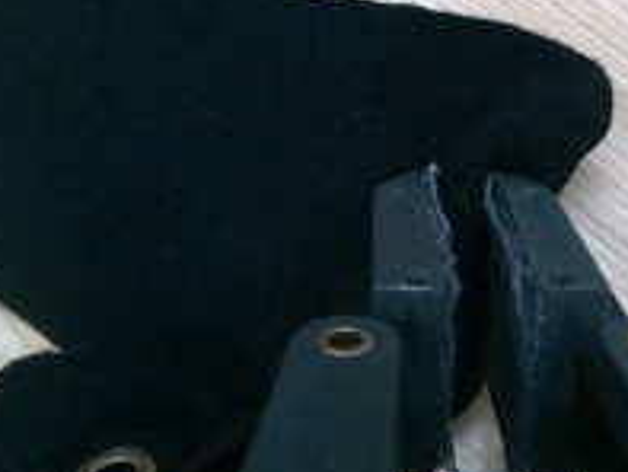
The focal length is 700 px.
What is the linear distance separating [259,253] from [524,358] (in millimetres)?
40

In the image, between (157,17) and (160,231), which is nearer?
(160,231)

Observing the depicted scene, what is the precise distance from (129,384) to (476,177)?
53mm

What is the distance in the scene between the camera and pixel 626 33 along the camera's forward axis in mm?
129

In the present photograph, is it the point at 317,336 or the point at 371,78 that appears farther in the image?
the point at 371,78

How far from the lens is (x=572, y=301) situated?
0.232 feet

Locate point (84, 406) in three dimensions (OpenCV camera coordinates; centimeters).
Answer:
(-2.7, 2.1, 9.0)

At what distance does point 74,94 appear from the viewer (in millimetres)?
124

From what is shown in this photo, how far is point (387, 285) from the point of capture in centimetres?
7.6

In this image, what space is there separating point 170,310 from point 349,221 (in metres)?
0.027

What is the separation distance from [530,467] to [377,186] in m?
0.042

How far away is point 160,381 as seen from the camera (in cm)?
9.2

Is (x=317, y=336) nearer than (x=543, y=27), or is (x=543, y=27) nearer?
(x=317, y=336)

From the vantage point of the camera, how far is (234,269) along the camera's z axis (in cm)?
9.8

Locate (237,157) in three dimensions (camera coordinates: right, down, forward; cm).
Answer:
(-1.2, -1.2, 11.0)

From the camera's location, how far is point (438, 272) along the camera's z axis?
0.077 m

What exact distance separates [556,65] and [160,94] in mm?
68

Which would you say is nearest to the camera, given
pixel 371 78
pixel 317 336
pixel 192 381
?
pixel 317 336

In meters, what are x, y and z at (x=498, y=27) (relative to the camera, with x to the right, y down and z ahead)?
(0.034, -0.039, 0.123)

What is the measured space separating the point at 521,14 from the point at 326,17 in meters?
0.041

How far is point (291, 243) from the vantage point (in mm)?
98

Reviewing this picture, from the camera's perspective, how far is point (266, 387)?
3.60 inches

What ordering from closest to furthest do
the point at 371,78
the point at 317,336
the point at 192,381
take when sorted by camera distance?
the point at 317,336, the point at 192,381, the point at 371,78
